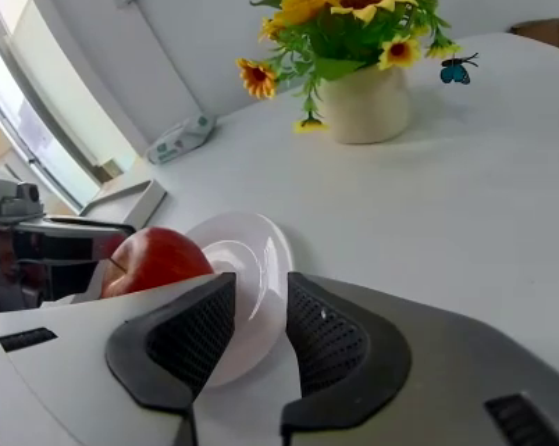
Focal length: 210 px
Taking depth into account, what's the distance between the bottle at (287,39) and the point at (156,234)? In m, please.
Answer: I don't see the bottle anywhere in the frame.
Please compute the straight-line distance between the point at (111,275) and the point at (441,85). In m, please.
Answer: 0.401 m
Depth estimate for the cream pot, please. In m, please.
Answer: 0.170 m
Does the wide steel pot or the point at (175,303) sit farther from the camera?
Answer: I'd need a view that shows the wide steel pot, and this one doesn't.
